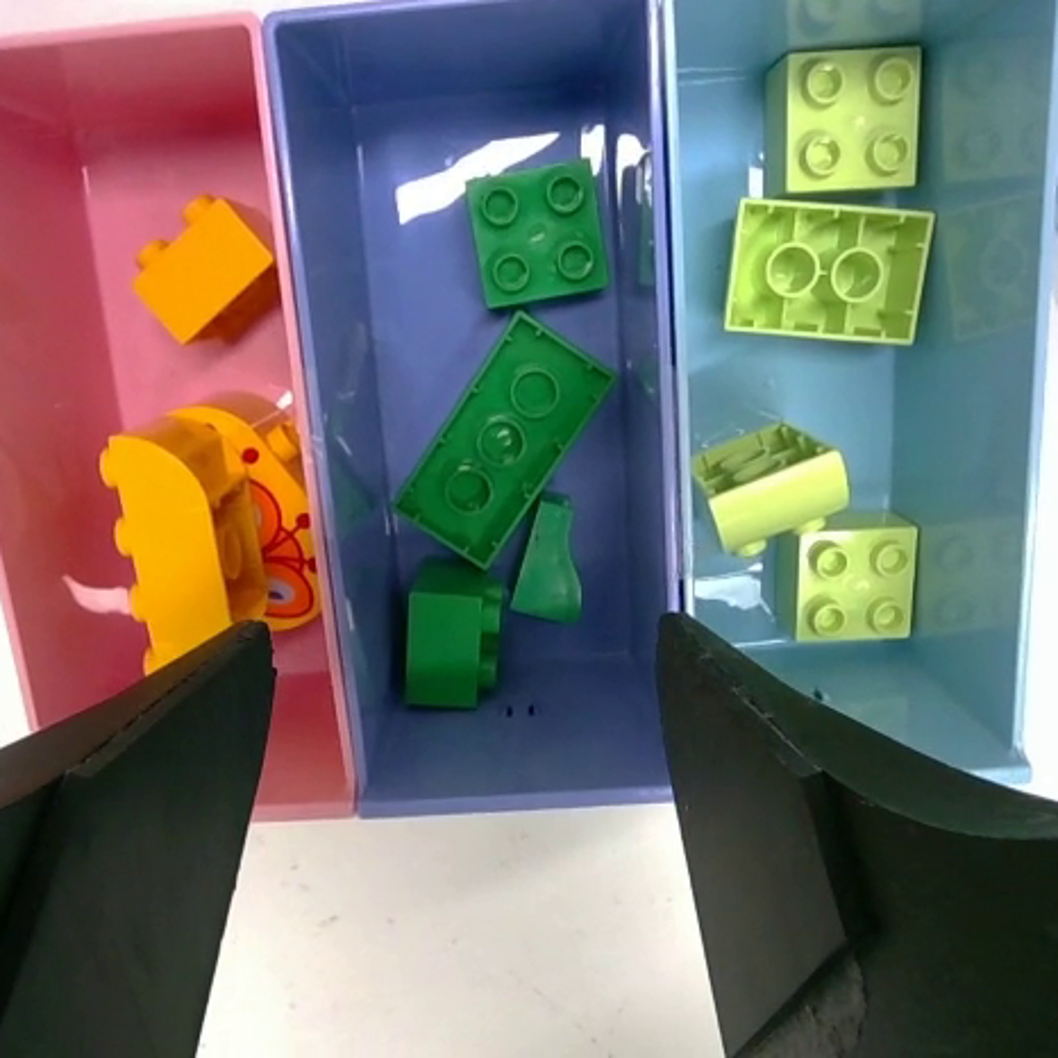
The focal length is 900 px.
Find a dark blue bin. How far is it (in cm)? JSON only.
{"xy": [402, 98], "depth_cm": 22.5}
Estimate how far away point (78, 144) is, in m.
0.231
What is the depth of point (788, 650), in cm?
26.1
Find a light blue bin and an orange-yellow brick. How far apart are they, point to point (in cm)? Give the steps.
Light blue bin: pixel (931, 421), depth ≈ 22.5 cm
Orange-yellow brick: pixel (205, 284), depth ≈ 21.4 cm
Gap across the image ≈ 18.2 cm
Depth gap = 22.5 − 21.4 = 1.1 cm
Total distance = √(gap across the image² + depth gap²) = √(18.2² + 1.1²) = 18.2 cm
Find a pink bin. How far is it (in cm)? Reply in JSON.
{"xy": [60, 150], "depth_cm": 22.6}
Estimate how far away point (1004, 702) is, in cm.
19.9
